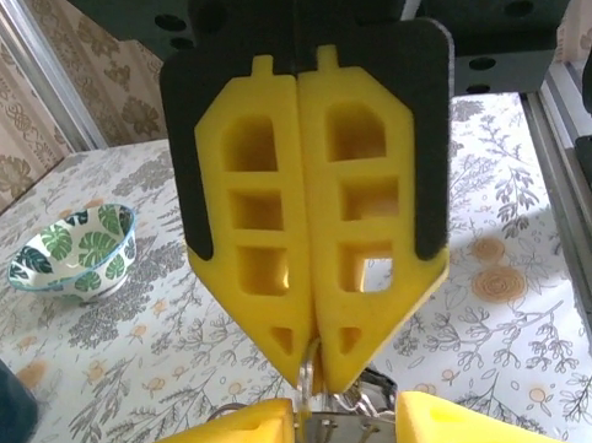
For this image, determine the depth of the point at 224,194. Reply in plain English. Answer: The point at 224,194 sits about 9.1 centimeters away.
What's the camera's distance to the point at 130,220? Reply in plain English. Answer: It's roughly 48.5 centimeters from the lens.
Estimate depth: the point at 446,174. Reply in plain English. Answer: About 7.9 centimeters from the camera.
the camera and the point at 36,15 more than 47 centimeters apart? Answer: Yes
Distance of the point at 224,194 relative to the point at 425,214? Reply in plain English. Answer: Around 3.7 centimeters, point to point.
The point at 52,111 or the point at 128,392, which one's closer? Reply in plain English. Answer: The point at 128,392 is closer to the camera.
